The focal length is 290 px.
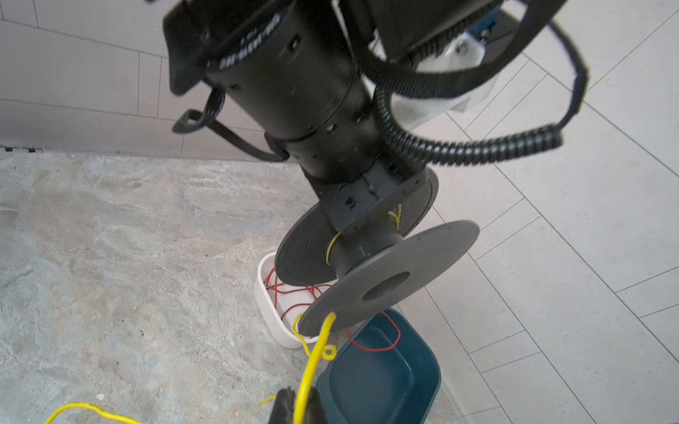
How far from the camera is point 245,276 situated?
514mm

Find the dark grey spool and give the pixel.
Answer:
(387, 272)

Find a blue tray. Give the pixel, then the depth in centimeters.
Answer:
(414, 409), 50.3 centimeters

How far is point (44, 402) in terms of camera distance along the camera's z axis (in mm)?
266

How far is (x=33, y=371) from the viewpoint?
0.277m

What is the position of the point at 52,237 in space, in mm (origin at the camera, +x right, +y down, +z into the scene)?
(-434, 34, 375)

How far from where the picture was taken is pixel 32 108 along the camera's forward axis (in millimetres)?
455

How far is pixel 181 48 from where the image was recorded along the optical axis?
109 millimetres

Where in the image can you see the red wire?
(387, 348)

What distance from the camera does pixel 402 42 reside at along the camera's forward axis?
12.0 centimetres

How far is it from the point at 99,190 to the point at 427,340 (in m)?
0.734

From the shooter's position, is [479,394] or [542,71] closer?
[542,71]

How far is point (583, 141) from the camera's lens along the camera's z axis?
493 millimetres

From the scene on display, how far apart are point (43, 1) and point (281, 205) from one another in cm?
49.6

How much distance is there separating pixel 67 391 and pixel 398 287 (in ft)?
1.339

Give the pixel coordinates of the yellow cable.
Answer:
(312, 361)

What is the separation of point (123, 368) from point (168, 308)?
9.6 centimetres

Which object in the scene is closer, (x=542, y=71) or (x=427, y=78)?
(x=427, y=78)

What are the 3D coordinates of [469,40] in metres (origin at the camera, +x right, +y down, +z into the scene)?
(0.074, -0.092, 0.193)

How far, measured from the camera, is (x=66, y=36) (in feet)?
1.408

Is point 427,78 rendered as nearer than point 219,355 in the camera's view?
Yes
